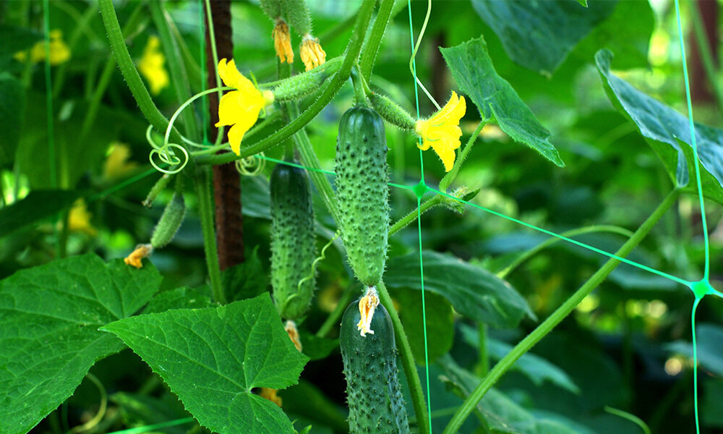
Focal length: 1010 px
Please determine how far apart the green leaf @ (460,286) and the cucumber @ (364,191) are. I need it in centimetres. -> 22.2 cm
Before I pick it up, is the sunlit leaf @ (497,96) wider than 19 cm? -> no
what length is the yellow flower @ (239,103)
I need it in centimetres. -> 4.9 cm
